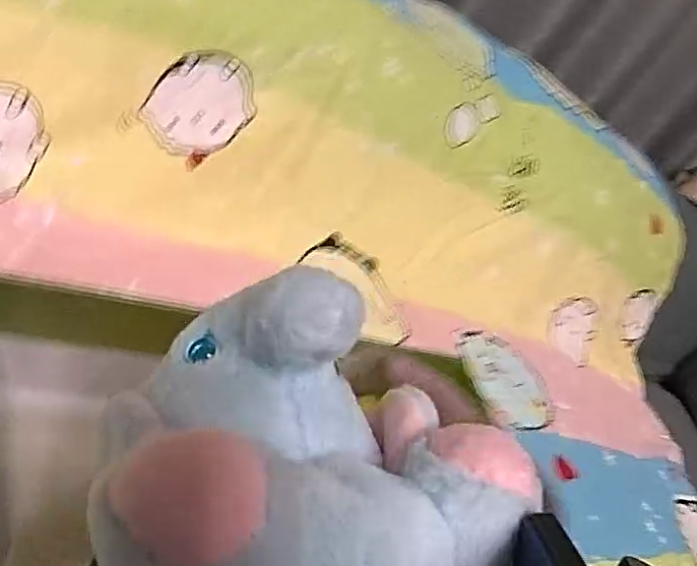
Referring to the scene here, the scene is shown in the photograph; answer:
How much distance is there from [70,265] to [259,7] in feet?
0.70

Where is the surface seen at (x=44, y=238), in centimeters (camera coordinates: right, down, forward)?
(-17.9, -3.1, 32.7)

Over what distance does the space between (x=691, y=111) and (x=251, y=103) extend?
3.935 feet

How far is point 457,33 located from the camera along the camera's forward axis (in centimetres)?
55.2

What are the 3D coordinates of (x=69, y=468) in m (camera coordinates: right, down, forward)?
(-0.122, 0.077, 0.234)

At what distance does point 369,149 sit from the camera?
458mm

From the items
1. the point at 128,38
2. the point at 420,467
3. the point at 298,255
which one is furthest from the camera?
the point at 298,255

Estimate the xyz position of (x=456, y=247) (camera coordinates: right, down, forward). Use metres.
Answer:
(0.095, -0.032, 0.530)

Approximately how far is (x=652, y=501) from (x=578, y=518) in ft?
0.51

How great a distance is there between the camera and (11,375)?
233 mm

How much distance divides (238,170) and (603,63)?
937mm

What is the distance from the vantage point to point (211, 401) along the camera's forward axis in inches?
4.86

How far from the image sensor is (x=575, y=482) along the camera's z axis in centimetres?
44.4

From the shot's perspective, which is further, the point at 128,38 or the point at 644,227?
the point at 644,227

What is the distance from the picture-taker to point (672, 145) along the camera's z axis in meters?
1.26

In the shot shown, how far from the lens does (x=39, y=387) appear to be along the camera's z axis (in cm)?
24.4

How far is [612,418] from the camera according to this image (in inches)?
22.78

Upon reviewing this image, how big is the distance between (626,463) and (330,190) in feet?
1.24

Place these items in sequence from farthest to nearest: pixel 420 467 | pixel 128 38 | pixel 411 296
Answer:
pixel 411 296 > pixel 128 38 > pixel 420 467

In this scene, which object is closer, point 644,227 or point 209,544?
point 209,544

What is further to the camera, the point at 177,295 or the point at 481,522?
the point at 177,295

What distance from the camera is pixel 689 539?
1.659 feet

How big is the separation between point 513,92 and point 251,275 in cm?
32.5
